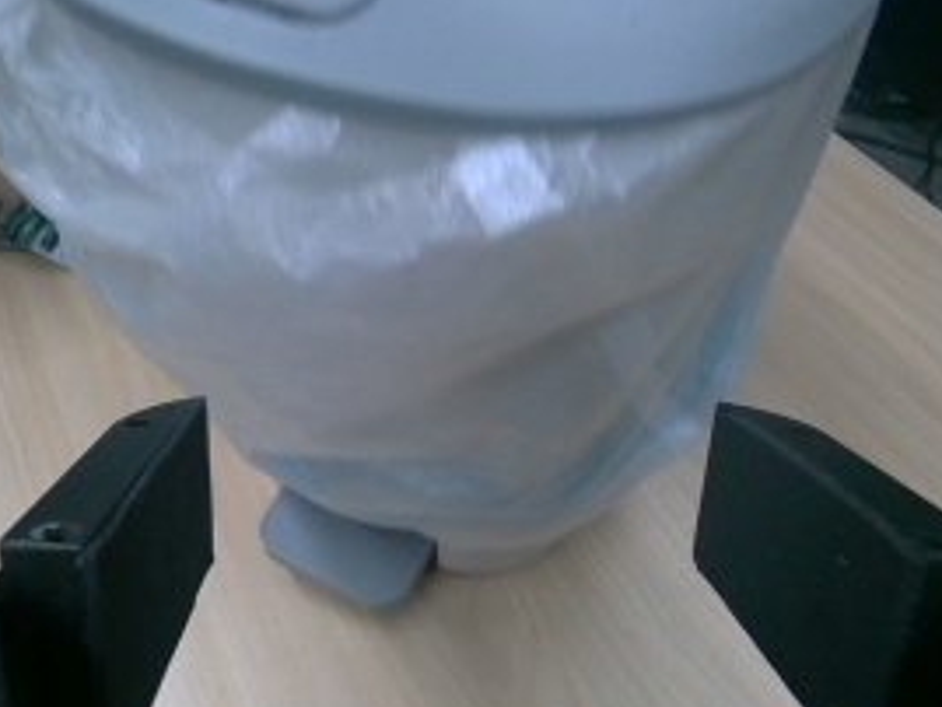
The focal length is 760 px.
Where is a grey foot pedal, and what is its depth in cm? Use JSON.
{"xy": [369, 561], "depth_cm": 29.9}
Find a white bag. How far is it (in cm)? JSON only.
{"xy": [449, 302], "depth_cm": 13.6}
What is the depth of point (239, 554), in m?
0.33
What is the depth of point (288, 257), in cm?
13.4
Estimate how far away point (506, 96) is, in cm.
11.8
